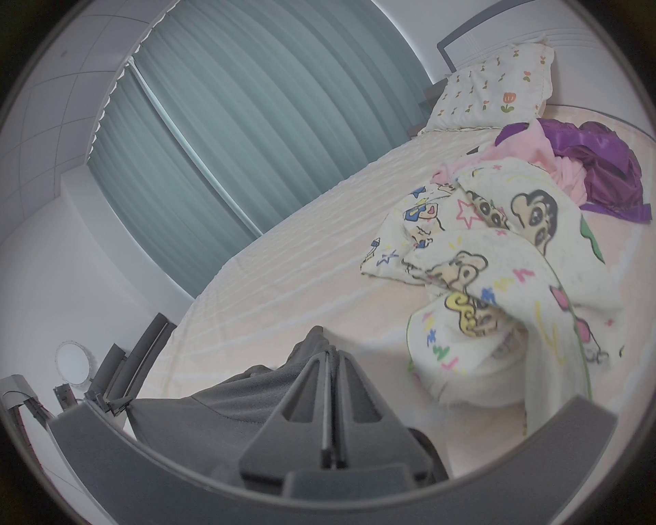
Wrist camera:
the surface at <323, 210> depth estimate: 0.667 m.
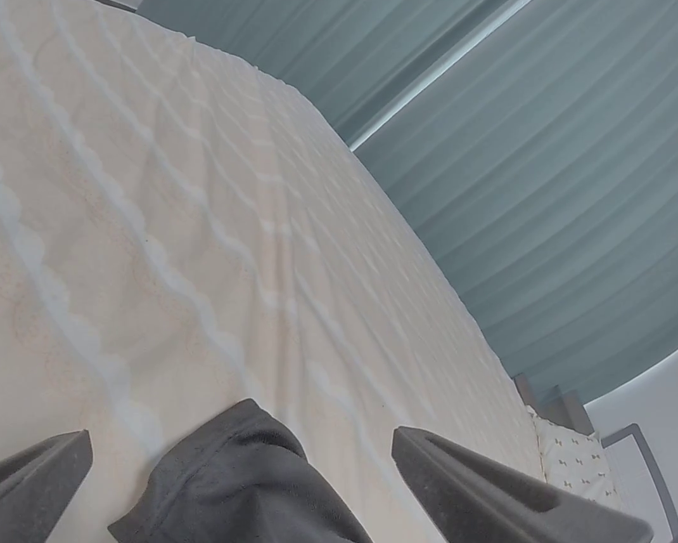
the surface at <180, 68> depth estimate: 0.407 m.
